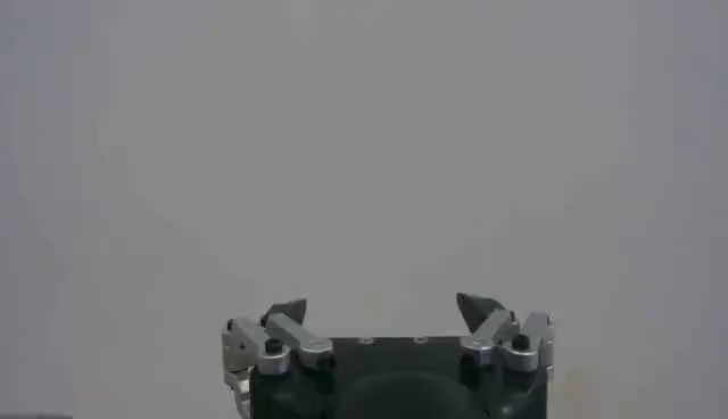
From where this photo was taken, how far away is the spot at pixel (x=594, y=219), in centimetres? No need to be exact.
The range from the camera to the spot at pixel (x=594, y=219) is 48 centimetres.
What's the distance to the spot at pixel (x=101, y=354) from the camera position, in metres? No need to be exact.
The camera is separated from the spot at pixel (x=101, y=354) by 0.45 metres.
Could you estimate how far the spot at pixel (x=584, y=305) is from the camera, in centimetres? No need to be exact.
The spot at pixel (x=584, y=305) lies at roughly 48 centimetres from the camera.
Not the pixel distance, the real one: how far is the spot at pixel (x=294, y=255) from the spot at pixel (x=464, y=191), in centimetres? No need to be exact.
The distance separating the spot at pixel (x=294, y=255) and the spot at pixel (x=464, y=191) is roughly 23 centimetres.
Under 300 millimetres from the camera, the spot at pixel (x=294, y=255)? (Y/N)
N
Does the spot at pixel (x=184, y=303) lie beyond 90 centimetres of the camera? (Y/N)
N
